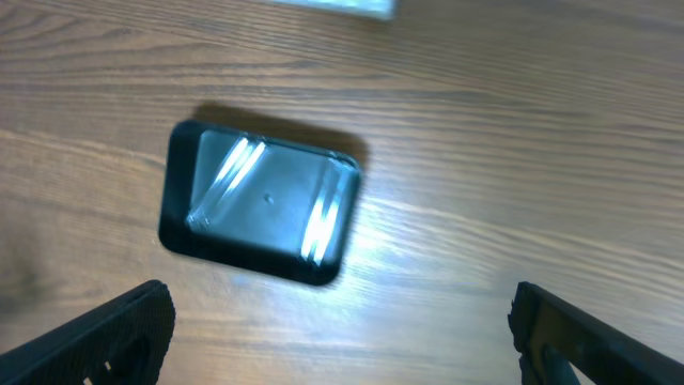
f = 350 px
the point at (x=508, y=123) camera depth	13.4 inches
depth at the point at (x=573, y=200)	13.7 inches
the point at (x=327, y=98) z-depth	13.6 inches
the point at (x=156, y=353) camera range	3.6 inches
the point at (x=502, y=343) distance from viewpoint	14.8 inches
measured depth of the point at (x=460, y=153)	13.7 inches
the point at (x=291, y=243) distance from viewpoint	14.5 inches
